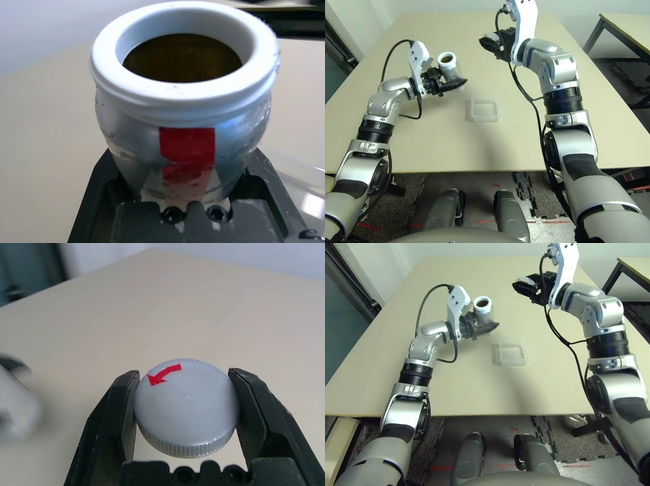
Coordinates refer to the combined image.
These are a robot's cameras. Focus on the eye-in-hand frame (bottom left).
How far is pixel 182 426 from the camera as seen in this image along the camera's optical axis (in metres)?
0.096

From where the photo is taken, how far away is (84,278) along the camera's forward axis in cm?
85.5

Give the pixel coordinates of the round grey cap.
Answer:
[187,408]

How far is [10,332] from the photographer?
1.860 feet

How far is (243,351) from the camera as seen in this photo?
1.618 ft

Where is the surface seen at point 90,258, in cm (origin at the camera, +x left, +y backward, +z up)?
(46.2, -147.3, 68.6)

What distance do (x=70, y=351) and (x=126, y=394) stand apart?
1.462 feet

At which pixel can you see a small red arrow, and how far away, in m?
(165, 373), 0.116 m

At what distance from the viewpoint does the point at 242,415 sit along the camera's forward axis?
0.336 feet

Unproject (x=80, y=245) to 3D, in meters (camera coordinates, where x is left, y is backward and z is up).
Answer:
(0.502, -1.396, 0.729)

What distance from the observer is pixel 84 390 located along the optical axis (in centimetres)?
41.3

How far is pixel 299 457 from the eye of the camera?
6.9cm

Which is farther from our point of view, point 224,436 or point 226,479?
point 224,436

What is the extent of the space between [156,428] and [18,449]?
0.319 meters

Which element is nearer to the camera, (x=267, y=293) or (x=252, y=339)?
(x=252, y=339)

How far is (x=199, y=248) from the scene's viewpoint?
124.9 cm

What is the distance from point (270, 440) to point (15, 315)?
730 mm

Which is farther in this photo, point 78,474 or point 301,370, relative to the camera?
point 301,370

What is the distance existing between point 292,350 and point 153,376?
0.477m
